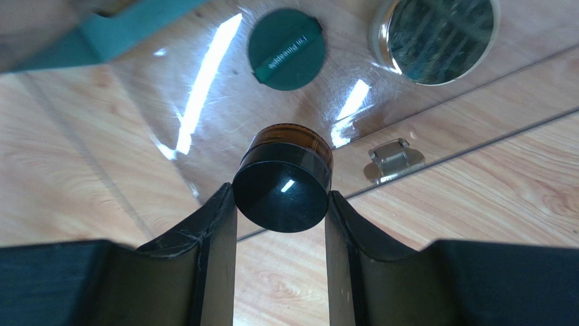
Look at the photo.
<question>If a visual-servo error is the small amber jar at 288,146's pixel position minus the gold-rimmed round compact at 435,37's, does the x part of that error point right or left?</question>
<answer>left</answer>
<question>If the gold-rimmed round compact at 435,37 were pushed to the right in the image, would it end up nearer the photo's centre?</question>
<answer>no</answer>
<question>With two side-by-side cameras at this spot, which would have the smaller pixel offset between views: the small amber jar at 288,146 or the dark green compact at 286,49?</question>
<answer>the dark green compact</answer>
